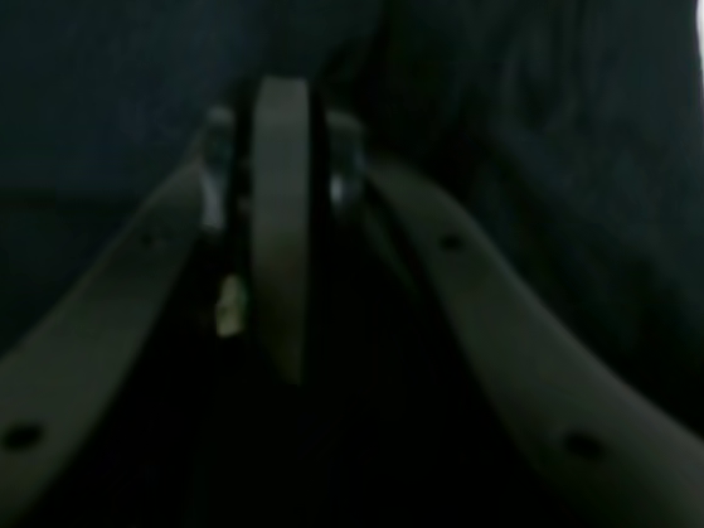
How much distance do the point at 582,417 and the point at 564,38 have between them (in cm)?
10.6

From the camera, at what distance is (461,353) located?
72 mm

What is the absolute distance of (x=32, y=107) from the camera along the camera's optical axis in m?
0.166

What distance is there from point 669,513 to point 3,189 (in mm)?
162

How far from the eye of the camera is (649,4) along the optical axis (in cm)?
14.6

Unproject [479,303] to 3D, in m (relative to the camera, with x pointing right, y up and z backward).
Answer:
(0.014, -0.004, -0.077)

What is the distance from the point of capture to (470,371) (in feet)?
0.229

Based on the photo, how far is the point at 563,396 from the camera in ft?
0.217

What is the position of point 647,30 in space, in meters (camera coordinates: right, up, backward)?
(0.062, 0.050, -0.147)

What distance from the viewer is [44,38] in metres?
0.164

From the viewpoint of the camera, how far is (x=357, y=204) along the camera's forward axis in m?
0.102

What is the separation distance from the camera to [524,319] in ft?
0.248

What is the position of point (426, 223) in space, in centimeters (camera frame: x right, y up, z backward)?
(0.9, 0.5, -9.0)

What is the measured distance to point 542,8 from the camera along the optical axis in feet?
0.480
